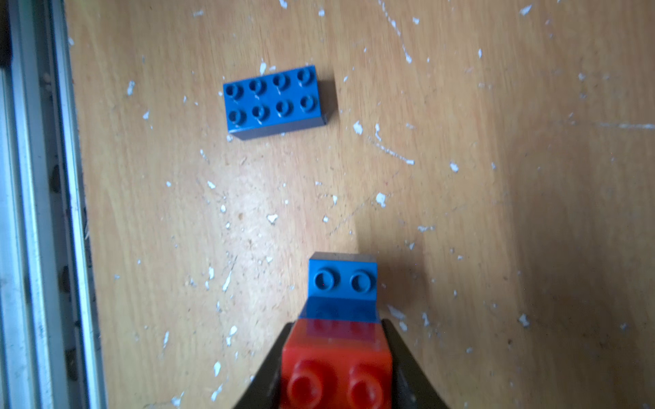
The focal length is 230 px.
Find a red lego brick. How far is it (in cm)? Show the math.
Position in the image: (337, 369)
Endpoints: (282, 363), (391, 365)
Size in the image = sqrt((391 - 282)**2 + (365 - 363)**2) = 109 px
Real size ~ 3.3 cm
Depth = focal length * real size / size in the image = 230 * 3.3 / 109 = 7.0 cm
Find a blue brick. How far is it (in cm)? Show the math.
Position in the image: (271, 104)
Endpoints: (225, 114), (319, 95)
Size in the image = sqrt((319 - 225)**2 + (114 - 95)**2) = 96 px
Real size ~ 6.1 cm
Depth = focal length * real size / size in the image = 230 * 6.1 / 96 = 14.6 cm
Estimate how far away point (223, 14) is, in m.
0.17
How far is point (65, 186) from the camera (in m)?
0.21
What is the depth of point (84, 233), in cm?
20.8
